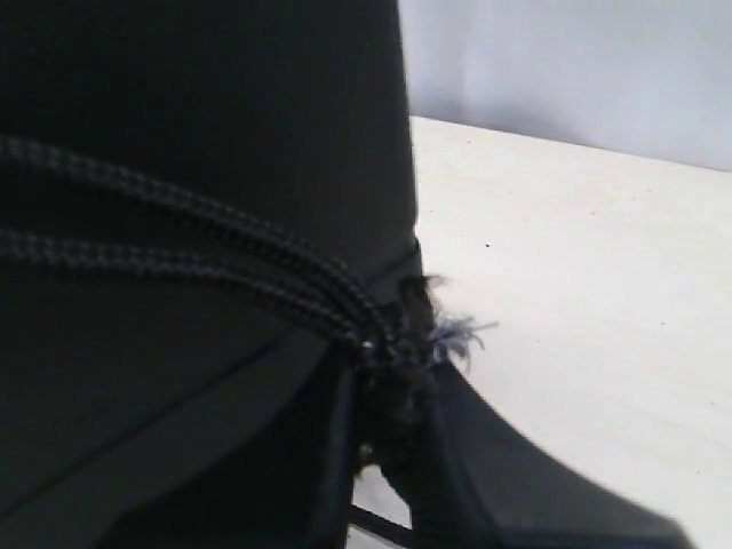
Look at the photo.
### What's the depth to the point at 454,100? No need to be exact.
Approximately 36 cm.

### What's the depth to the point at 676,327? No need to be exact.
Approximately 27 cm.

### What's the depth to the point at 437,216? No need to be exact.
Approximately 32 cm.

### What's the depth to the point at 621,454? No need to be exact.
Approximately 24 cm.

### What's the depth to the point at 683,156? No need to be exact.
Approximately 33 cm.

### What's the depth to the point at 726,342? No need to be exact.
Approximately 26 cm.

